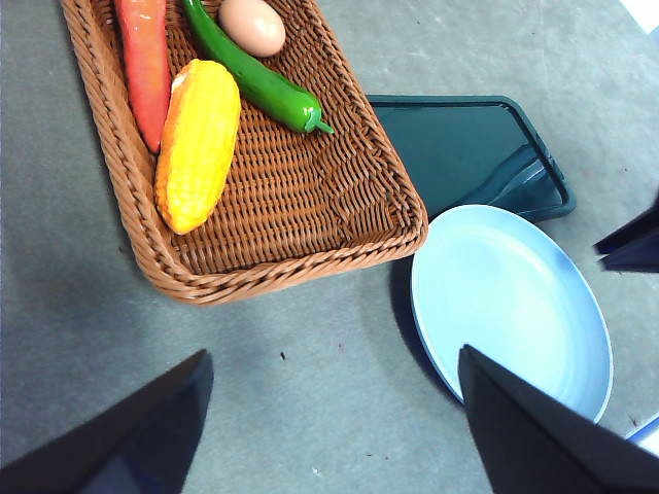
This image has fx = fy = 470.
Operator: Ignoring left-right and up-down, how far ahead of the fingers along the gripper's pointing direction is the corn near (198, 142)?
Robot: roughly 194 millimeters
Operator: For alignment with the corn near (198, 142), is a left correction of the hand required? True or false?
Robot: true
